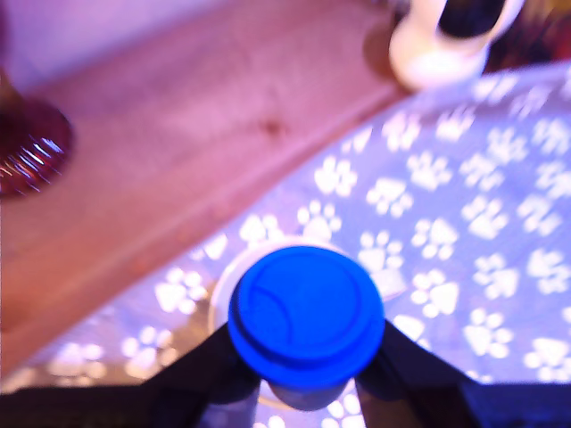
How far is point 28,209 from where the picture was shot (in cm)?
29.6

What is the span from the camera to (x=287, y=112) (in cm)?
34.0

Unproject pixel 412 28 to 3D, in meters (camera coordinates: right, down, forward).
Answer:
(0.102, -0.155, 0.331)

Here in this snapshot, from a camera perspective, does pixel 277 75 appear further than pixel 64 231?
Yes

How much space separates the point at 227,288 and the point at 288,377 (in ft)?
0.417

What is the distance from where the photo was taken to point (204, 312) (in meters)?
0.269

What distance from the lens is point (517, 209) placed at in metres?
0.309

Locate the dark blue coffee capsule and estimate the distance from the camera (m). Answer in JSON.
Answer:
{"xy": [306, 316], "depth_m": 0.084}

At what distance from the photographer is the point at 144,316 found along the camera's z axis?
0.266m

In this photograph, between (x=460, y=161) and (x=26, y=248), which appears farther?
(x=460, y=161)

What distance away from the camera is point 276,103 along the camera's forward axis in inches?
13.52

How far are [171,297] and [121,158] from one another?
0.121 m

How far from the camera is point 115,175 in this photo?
31.1 centimetres

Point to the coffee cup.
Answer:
(222, 298)

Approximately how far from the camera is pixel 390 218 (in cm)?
30.2

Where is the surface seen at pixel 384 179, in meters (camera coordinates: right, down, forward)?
(0.076, -0.030, 0.315)

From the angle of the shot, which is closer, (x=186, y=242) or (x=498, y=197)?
(x=186, y=242)

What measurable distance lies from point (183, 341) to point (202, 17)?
0.294 metres

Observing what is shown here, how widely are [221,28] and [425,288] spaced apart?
11.43 inches
